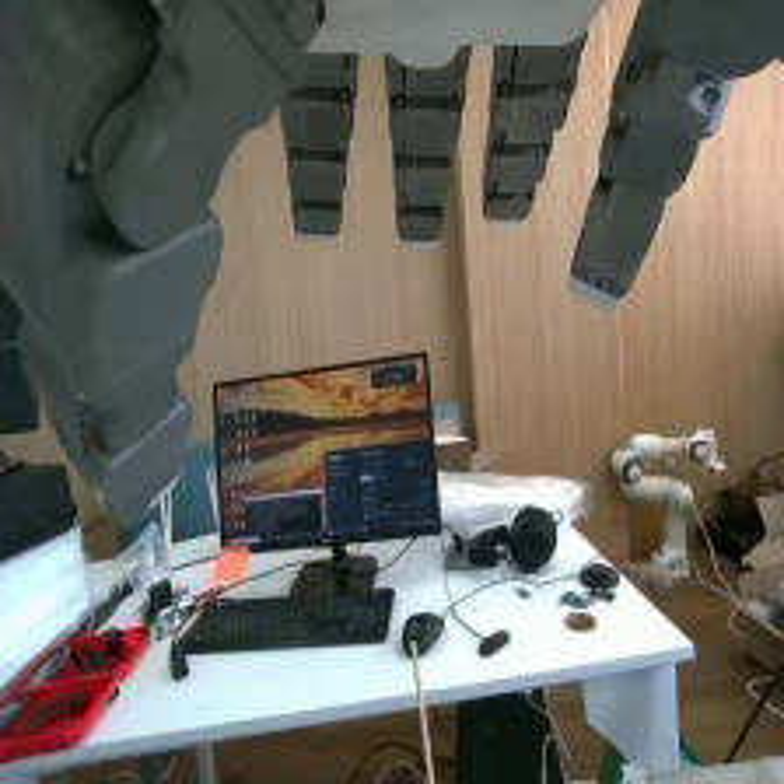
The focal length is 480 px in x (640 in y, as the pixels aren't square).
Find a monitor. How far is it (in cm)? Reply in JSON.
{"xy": [337, 456], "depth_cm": 115.7}
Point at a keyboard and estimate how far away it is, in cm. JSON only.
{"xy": [288, 621], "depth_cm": 100.9}
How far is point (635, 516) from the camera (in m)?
2.94
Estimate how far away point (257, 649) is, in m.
0.95
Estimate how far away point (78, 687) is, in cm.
87.3
